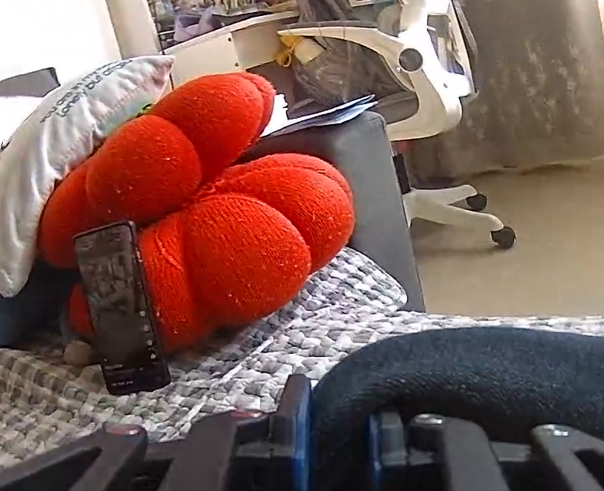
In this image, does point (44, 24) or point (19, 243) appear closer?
point (19, 243)

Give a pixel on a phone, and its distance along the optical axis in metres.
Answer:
(121, 306), 0.525 metres

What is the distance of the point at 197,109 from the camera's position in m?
0.60

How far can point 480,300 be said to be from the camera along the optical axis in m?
1.25

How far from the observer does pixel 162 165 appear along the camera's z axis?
564 millimetres

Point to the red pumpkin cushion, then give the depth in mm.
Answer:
[221,234], 550 mm

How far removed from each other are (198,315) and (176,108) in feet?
0.74

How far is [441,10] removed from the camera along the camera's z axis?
1272 mm

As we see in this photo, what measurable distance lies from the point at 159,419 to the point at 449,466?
0.43 metres

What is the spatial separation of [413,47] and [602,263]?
677 mm

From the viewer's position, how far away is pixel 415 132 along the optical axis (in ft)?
4.18

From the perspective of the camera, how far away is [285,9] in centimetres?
142.1

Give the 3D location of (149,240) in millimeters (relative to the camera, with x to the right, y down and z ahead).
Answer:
(-157, -6, 570)

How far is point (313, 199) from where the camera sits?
0.61 meters

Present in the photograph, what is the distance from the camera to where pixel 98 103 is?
0.67 meters

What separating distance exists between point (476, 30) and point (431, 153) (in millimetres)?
498

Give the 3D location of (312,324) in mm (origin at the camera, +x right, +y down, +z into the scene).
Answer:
(10, 75, 540)

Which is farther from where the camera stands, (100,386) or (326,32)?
(326,32)
